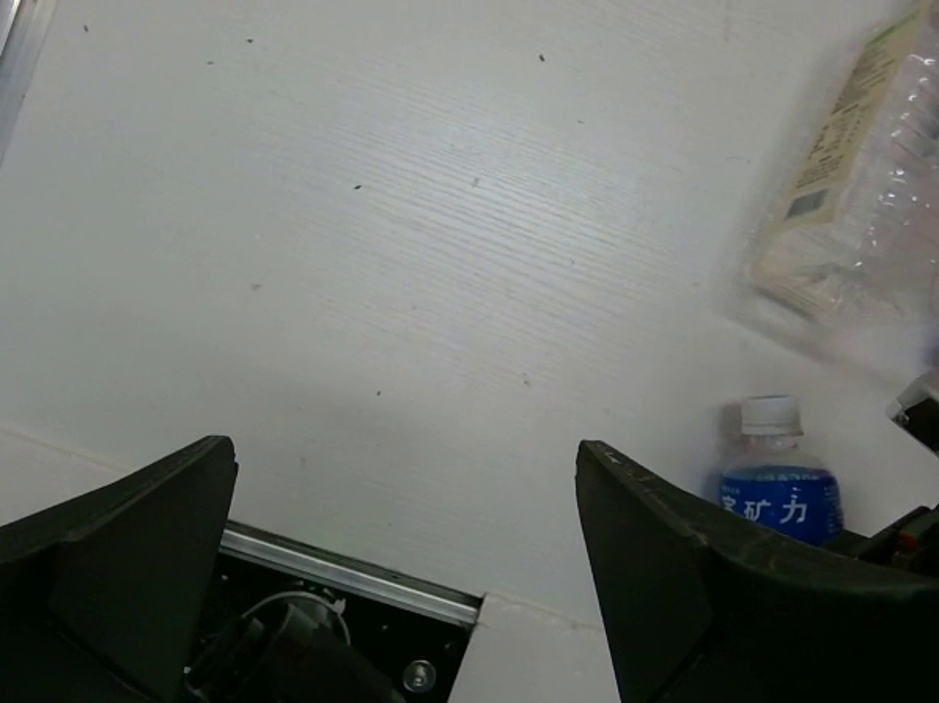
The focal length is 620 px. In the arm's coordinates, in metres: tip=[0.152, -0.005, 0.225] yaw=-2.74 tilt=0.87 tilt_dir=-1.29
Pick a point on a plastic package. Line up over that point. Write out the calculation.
Plastic package: pixel (850, 239)
Spot straight below the gripper: (369, 403)
Error right in the picture ~ 0.251 m
Error up in the picture ~ 0.088 m
Picture right, in the arm's axes = (cos(yaw), sin(yaw)) = (cos(-2.74), sin(-2.74)) = (-0.920, -0.391)
Picture up, in the arm's axes = (-sin(yaw), cos(yaw)) = (0.391, -0.920)
Move = error right * picture right + error up * picture up = 0.251 * (-0.920, -0.391) + 0.088 * (0.391, -0.920) = (-0.197, -0.179) m
Goal = tip + move = (0.152, -0.005) + (-0.197, -0.179) = (-0.045, -0.184) m
Length of the move = sqrt((-0.197)**2 + (-0.179)**2) = 0.266 m
Lined up already (within 0.02 m)? 0.266 >= 0.02, so no
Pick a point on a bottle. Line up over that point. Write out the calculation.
Bottle: pixel (776, 486)
Spot straight below the gripper: (369, 403)
Error right in the picture ~ 0.222 m
Error up in the picture ~ -0.045 m
Picture right, in the arm's axes = (cos(yaw), sin(yaw)) = (cos(-2.74), sin(-2.74)) = (-0.920, -0.391)
Picture up, in the arm's axes = (-sin(yaw), cos(yaw)) = (0.391, -0.920)
Move = error right * picture right + error up * picture up = 0.222 * (-0.920, -0.391) + (-0.045) * (0.391, -0.920) = (-0.222, -0.045) m
Goal = tip + move = (0.152, -0.005) + (-0.222, -0.045) = (-0.070, -0.050) m
Length of the move = sqrt((-0.222)**2 + (-0.045)**2) = 0.227 m
Lined up already (within 0.02 m)? 0.227 >= 0.02, so no
